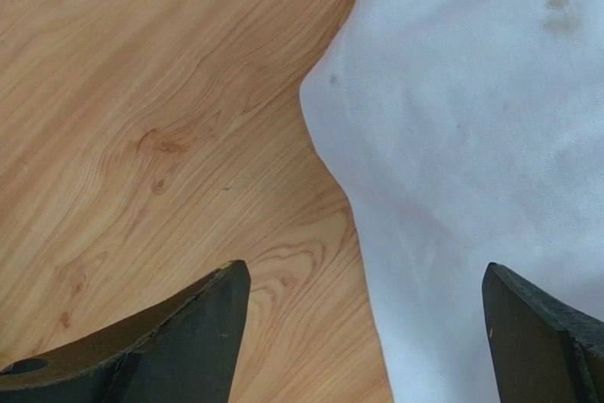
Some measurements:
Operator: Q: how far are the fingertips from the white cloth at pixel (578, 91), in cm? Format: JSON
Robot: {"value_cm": 8.5}
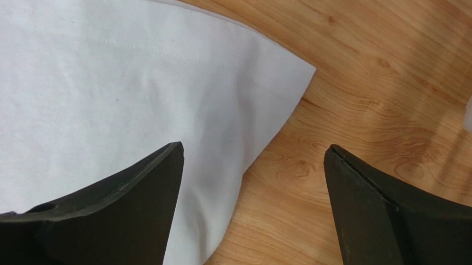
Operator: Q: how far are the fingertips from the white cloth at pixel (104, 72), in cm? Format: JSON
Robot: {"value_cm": 9.1}
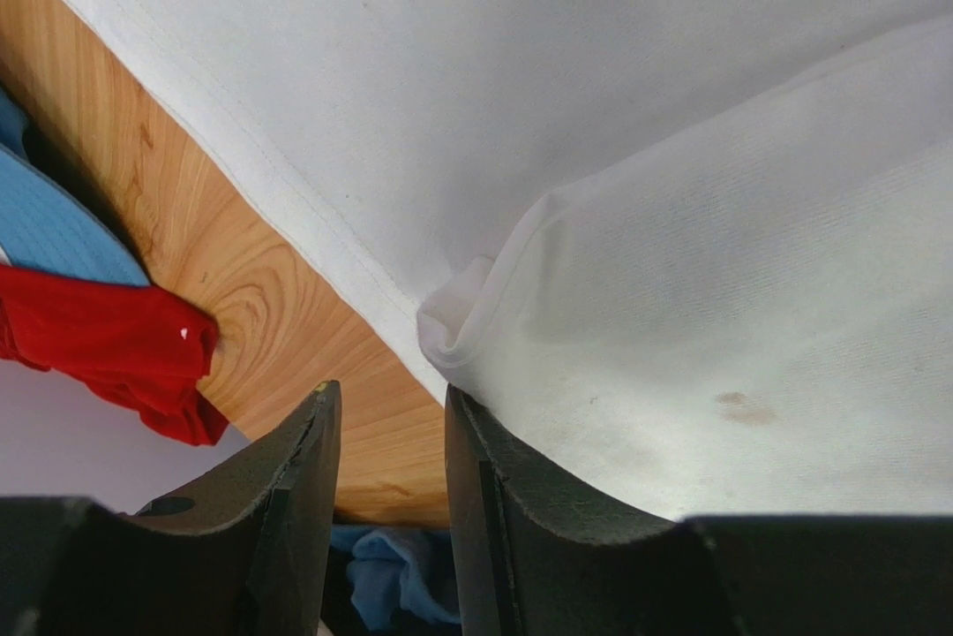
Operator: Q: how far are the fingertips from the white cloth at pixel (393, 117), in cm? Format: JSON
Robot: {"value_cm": 6.9}
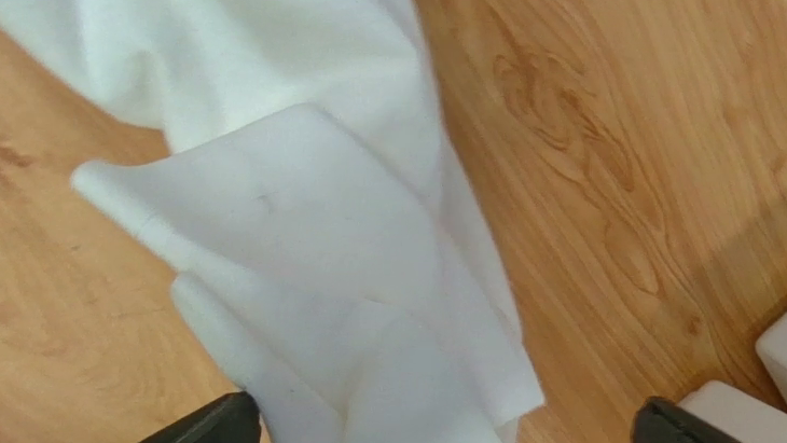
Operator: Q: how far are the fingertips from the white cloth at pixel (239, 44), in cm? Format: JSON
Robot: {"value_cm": 11.9}
